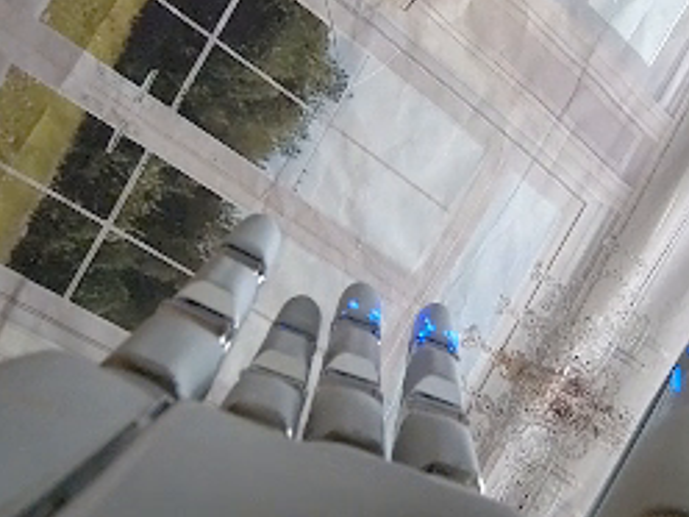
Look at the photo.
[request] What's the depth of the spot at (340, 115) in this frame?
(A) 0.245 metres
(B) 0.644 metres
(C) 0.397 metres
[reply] B
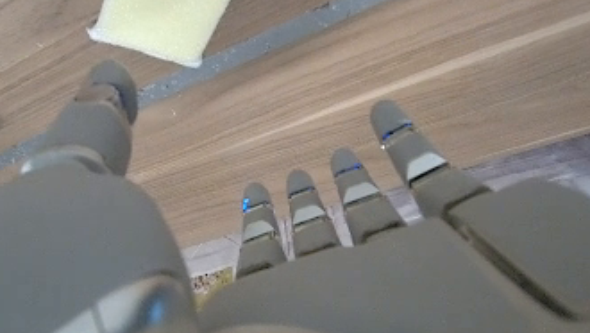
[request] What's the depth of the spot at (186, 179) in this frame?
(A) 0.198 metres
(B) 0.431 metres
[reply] B
